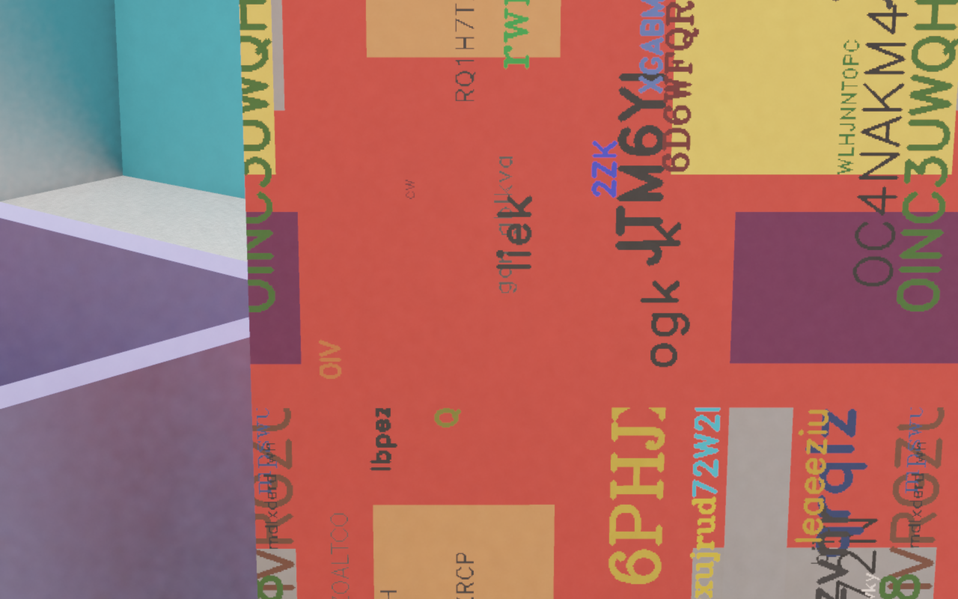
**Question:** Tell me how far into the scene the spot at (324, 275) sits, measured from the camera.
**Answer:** approximately 391 mm

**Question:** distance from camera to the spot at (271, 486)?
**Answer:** approximately 403 mm

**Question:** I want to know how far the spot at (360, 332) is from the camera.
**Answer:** approximately 394 mm

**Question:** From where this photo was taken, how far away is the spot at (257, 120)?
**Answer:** approximately 383 mm

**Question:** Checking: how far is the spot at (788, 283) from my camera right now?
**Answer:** approximately 393 mm

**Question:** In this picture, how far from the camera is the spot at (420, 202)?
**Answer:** approximately 387 mm

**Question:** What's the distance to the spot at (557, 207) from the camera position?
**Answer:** approximately 388 mm

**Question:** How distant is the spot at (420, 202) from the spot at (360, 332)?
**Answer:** approximately 29 mm

